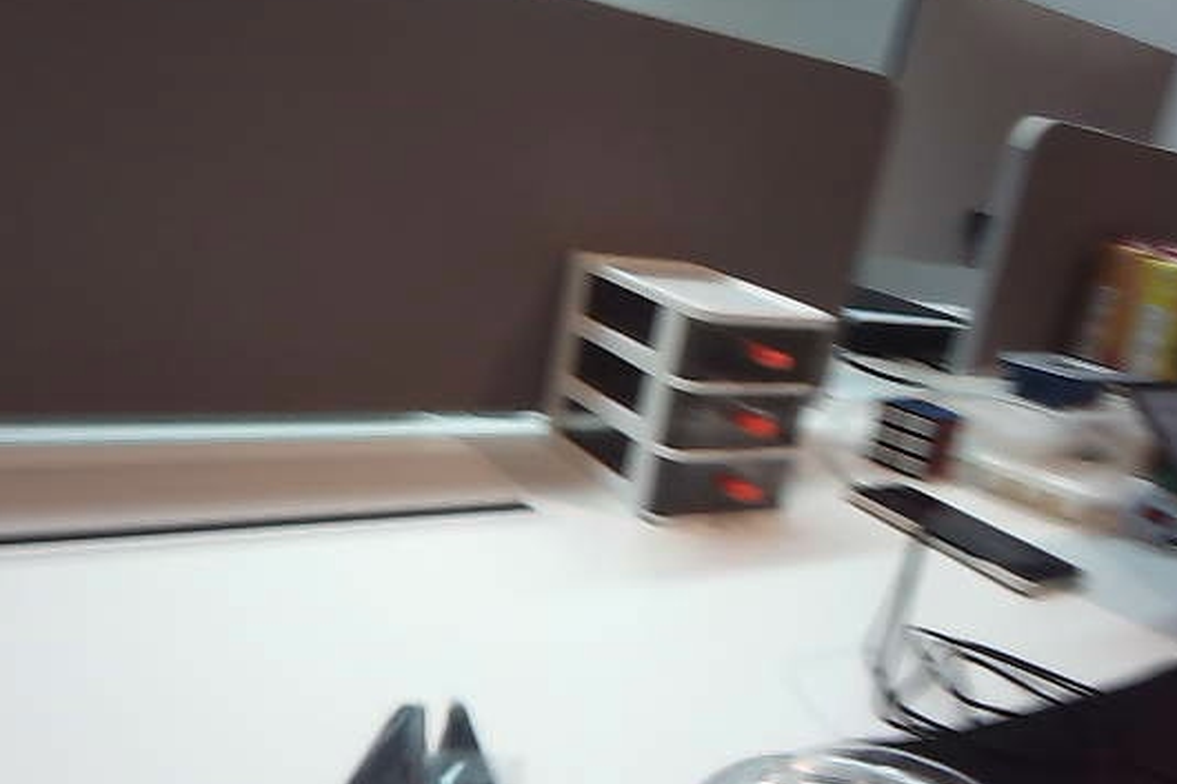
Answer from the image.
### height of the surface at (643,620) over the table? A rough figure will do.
Its height is 0 millimetres.

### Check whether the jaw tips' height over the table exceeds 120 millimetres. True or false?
true

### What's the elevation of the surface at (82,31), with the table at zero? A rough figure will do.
It's 256 millimetres up.

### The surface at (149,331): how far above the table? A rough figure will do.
It's 80 millimetres up.

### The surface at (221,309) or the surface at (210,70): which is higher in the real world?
The surface at (210,70) is higher.

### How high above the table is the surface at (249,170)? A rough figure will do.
It's 190 millimetres up.

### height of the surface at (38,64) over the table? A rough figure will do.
It's 234 millimetres up.

